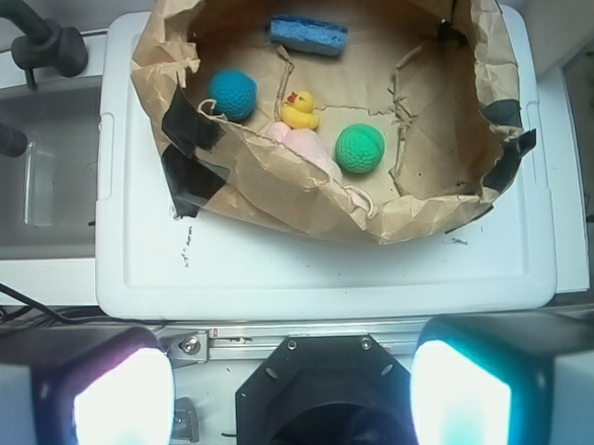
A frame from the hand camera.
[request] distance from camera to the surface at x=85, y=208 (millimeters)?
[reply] Roughly 302mm.
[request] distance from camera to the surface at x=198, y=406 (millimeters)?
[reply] Roughly 278mm.
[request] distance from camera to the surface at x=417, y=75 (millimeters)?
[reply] Roughly 307mm.
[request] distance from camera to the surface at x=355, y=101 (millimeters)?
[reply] Roughly 309mm.
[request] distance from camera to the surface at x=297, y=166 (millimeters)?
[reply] Roughly 180mm.
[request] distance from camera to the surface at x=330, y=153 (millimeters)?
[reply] Roughly 300mm.
